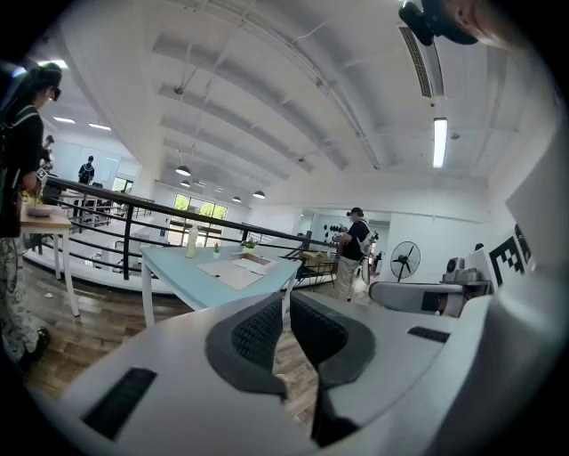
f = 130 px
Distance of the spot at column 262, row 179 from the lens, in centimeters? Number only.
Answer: 627.2
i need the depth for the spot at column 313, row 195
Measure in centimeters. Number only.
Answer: 483.3
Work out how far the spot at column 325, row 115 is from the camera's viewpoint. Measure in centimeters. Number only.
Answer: 235.0
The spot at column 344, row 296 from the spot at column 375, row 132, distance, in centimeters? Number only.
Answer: 330.4
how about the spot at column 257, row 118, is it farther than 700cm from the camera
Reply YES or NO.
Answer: NO
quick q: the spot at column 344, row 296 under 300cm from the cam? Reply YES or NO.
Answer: YES
